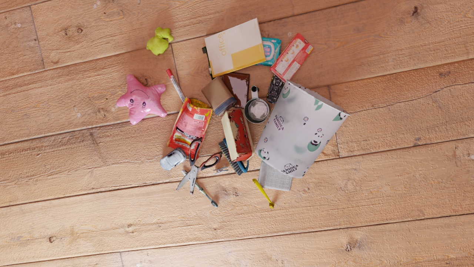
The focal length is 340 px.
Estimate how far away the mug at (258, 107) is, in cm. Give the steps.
Opposite edges: (254, 85), (254, 123)
Actual size across the line of sight ≈ 12.8 cm
Size in pixels = 123 - 85 = 38 px
Depth = focal length * actual size / size in pixels = 340 * 12.8 / 38 = 114.5 cm
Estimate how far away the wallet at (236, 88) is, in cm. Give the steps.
Opposite edges: (235, 72), (235, 107)
Actual size across the line of sight ≈ 12.4 cm
Size in pixels = 107 - 72 = 35 px
Depth = focal length * actual size / size in pixels = 340 * 12.4 / 35 = 120.5 cm
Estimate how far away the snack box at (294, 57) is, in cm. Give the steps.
Opposite edges: (306, 39), (277, 77)
Actual size across the line of sight ≈ 15.5 cm
Size in pixels = sqrt((306 - 277)^2 + (77 - 39)^2) = 48 px
Depth = focal length * actual size / size in pixels = 340 * 15.5 / 48 = 109.8 cm
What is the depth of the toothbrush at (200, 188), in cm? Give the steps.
Opposite edges: (182, 169), (217, 207)
Actual size across the line of sight ≈ 19.1 cm
Size in pixels = sqrt((217 - 182)^2 + (207 - 169)^2) = 52 px
Depth = focal length * actual size / size in pixels = 340 * 19.1 / 52 = 124.9 cm
